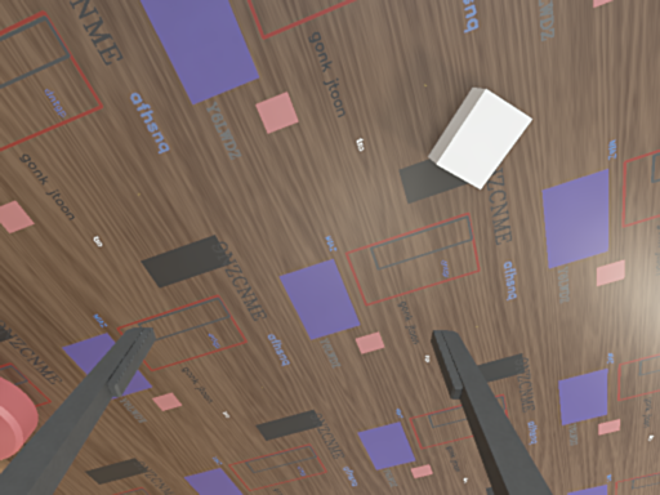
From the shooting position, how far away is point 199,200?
21.4cm

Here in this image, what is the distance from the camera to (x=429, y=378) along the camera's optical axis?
0.287m

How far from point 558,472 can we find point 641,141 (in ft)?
1.059

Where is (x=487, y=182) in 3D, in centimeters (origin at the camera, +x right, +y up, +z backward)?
(9.5, 3.9, -21.3)

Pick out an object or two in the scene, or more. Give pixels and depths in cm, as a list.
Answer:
- block [478, 137]: 18.4 cm

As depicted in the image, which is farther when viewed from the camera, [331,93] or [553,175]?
[553,175]

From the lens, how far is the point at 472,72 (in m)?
0.186

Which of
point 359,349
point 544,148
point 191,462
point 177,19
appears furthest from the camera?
point 191,462

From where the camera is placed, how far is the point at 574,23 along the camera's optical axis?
17.7 cm

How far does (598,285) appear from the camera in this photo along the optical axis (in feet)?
0.821

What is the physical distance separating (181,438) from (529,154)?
348mm

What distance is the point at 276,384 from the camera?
0.286 meters

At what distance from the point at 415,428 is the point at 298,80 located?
294 mm

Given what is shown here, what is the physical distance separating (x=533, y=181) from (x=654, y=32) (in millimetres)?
87

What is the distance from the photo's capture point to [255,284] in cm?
24.2

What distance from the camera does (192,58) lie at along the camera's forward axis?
0.589 ft

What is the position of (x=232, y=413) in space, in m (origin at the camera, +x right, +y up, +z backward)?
(-0.082, -0.139, -0.300)

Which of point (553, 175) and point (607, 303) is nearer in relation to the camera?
point (553, 175)
